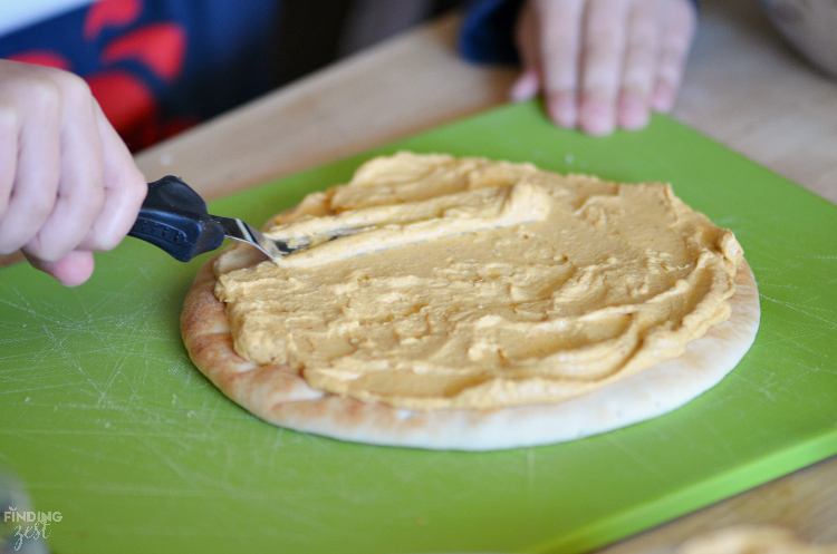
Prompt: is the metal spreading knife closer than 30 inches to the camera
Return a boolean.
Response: True

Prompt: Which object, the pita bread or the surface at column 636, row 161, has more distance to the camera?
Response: The surface at column 636, row 161

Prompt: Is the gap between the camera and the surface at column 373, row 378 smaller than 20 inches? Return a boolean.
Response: True

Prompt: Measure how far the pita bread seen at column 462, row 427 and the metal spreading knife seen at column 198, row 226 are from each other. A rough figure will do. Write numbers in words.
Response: Four inches

